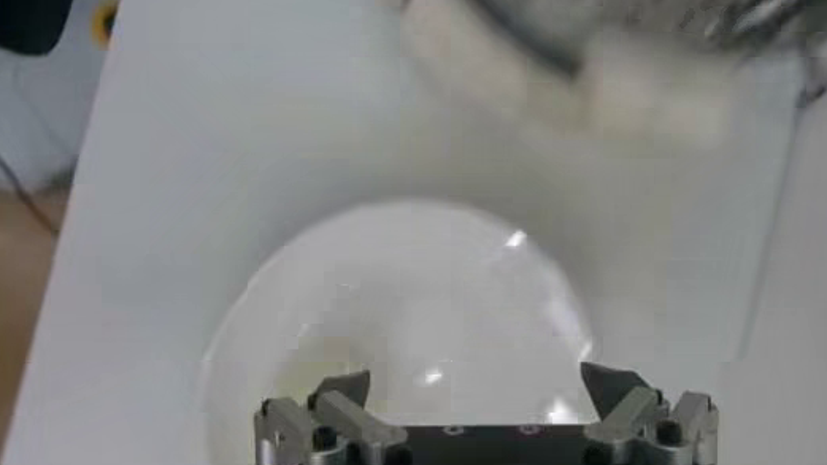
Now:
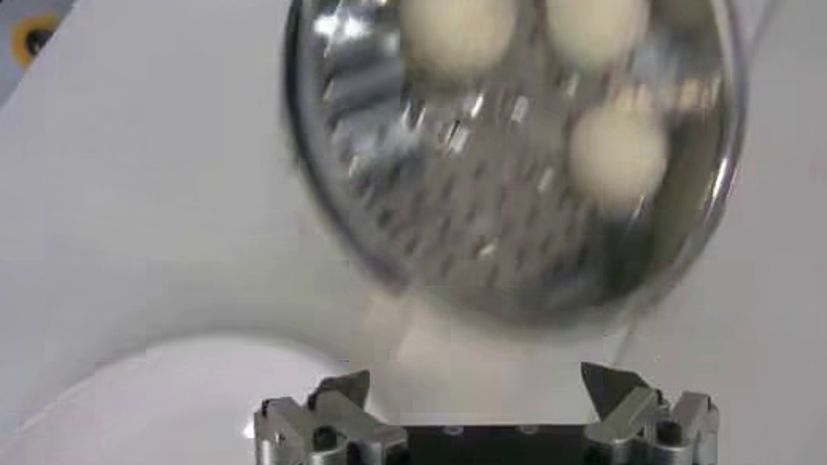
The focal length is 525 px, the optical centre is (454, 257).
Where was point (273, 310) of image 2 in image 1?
[419, 171]
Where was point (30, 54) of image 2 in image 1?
[107, 35]
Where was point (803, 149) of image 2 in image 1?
out of view
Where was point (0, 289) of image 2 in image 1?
[167, 198]
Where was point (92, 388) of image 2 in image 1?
[274, 274]
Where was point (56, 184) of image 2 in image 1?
[185, 84]
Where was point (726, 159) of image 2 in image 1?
out of view
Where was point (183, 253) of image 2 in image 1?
[318, 129]
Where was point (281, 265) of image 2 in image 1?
[416, 123]
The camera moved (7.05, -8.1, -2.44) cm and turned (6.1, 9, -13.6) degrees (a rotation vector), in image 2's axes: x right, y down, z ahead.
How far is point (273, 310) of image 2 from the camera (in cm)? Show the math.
Match in image 1: (419, 171)
Lens distortion: small
Without the rotation = (419, 171) rotated by (-6.1, -9, 13.6) degrees = (351, 210)
Parallax in y = 210 - 310 = -100 px
Pixels from centre = 210 - 257 = -47 px
Depth = (focal length × move down - pixels from centre × move ahead) / parallax = (525 × (-8.1) - (-47) × (-2.44)) / (-100) = (-4252.5 - 114.68) / (-100) = -4367.18 / (-100) = 43.7 cm
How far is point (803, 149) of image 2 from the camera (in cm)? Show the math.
Match in image 1: out of view, so can't triangulate
Depth by eye ≈ 54.1 cm
